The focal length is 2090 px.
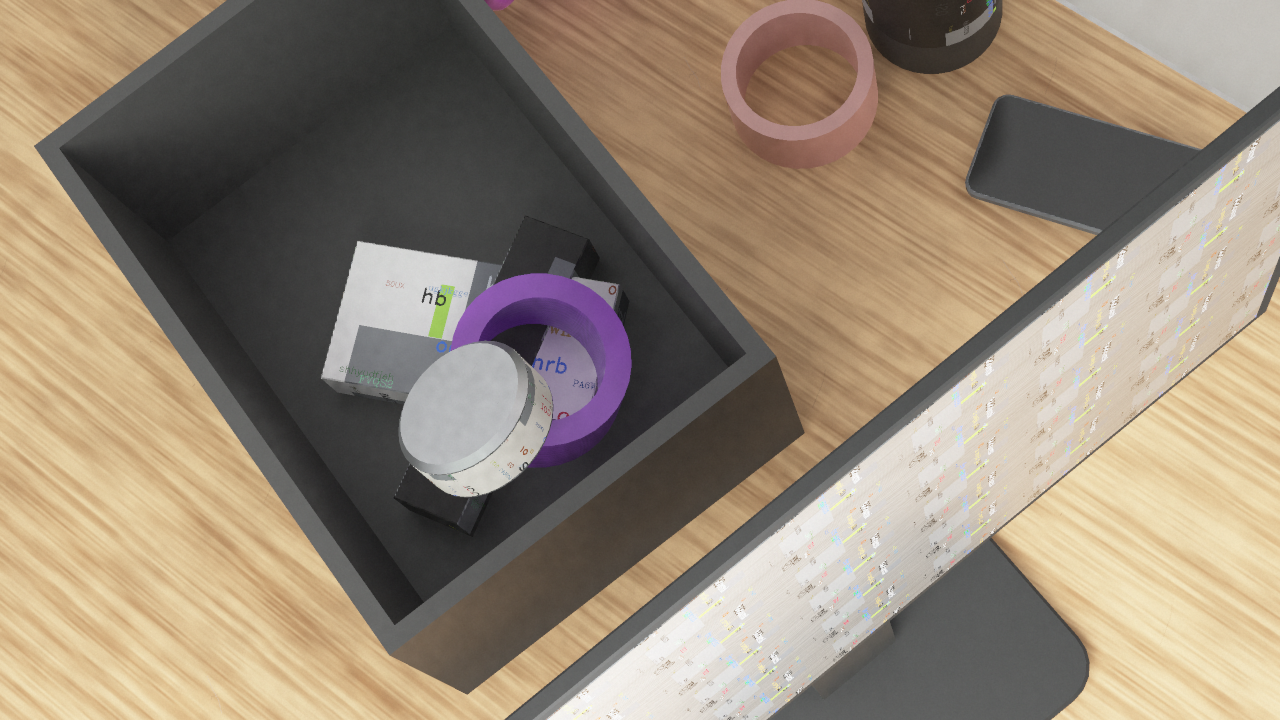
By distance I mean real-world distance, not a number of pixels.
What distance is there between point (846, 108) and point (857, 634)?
369 millimetres

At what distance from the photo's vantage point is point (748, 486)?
1275 millimetres

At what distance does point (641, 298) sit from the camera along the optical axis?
131.6cm

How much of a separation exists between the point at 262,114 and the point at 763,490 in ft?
1.311

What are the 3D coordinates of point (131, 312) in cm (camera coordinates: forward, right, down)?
(137.6, -33.5, -3.1)

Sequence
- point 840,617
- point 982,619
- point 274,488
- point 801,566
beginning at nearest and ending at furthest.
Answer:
point 801,566
point 840,617
point 274,488
point 982,619

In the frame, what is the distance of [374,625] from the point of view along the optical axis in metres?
1.113

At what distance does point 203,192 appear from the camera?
4.471 ft

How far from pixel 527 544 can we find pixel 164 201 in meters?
0.392

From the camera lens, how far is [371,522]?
1.305 m

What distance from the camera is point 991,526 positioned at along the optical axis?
1.066 meters

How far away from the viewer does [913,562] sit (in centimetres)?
100.1

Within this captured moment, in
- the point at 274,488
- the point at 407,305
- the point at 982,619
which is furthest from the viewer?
the point at 407,305

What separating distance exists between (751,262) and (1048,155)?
0.640 feet

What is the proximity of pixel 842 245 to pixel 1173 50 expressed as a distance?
2.997 feet

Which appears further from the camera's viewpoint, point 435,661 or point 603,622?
point 603,622

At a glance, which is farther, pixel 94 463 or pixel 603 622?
pixel 94 463

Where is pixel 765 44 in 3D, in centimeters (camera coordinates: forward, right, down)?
(133.2, 8.0, -20.1)

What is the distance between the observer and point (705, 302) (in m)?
1.132

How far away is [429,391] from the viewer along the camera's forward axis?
1.167 m

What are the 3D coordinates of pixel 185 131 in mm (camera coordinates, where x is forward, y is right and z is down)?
(1293, -282, -142)

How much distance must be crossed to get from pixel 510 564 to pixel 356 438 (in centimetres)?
24.3

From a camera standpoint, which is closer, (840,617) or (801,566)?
(801,566)
